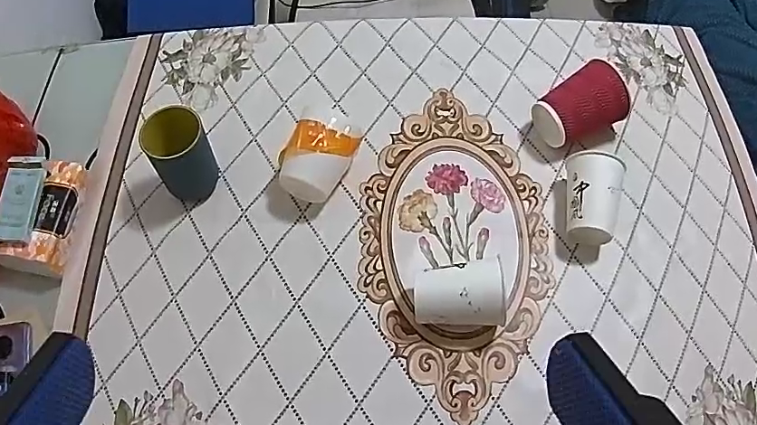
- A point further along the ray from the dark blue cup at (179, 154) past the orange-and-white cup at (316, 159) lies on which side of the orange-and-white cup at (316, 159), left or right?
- right
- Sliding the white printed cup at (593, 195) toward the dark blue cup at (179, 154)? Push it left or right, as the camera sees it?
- left
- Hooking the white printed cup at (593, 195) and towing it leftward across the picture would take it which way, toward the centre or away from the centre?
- toward the centre
